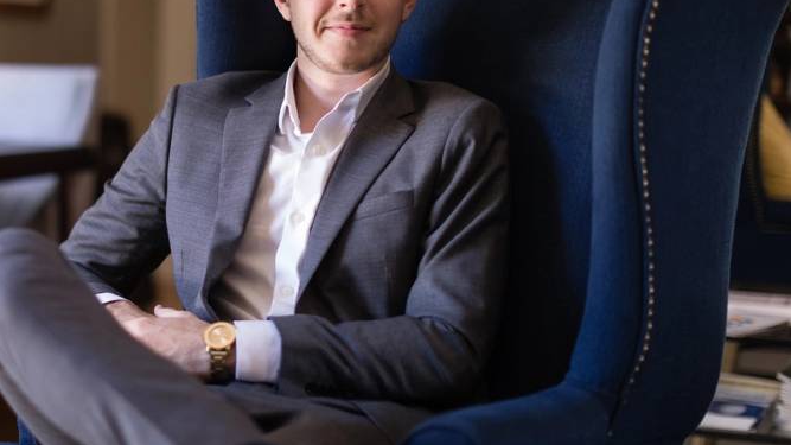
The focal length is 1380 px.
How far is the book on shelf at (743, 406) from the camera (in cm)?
239.6
